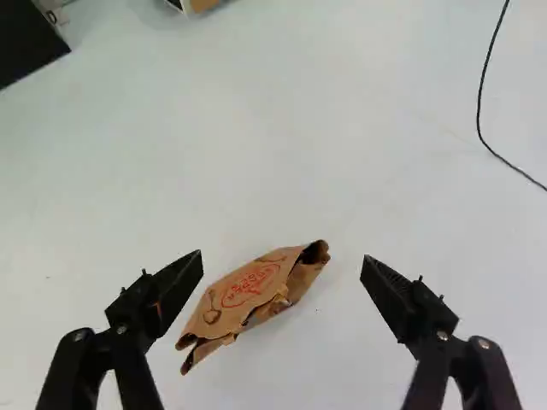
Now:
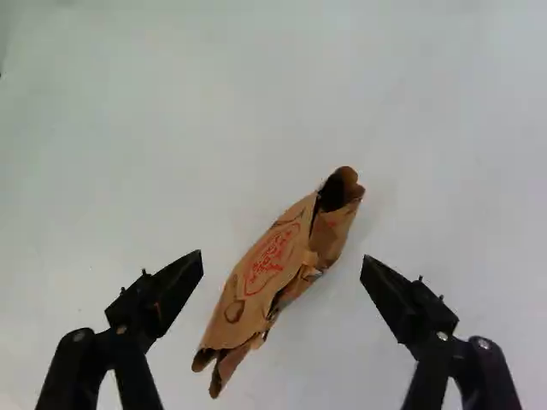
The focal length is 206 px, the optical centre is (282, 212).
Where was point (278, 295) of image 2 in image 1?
[254, 310]
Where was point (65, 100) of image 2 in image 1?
[122, 96]
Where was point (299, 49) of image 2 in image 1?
[319, 140]
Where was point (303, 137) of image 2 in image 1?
[301, 202]
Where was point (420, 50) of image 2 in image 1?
[398, 175]
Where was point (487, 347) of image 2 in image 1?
on the gripper
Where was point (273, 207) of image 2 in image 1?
[261, 245]
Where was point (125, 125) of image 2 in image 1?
[166, 137]
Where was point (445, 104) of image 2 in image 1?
[404, 217]
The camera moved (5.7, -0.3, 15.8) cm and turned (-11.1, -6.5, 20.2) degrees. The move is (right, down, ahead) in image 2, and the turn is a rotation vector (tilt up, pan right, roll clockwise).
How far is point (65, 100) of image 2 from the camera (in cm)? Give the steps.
Match in image 1: (122, 96)
Lens distortion: too large to triangulate
Depth ~ 85.4 cm
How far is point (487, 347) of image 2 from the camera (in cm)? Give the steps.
Match in image 1: it moves with the camera, so can't triangulate
Depth ~ 9.7 cm
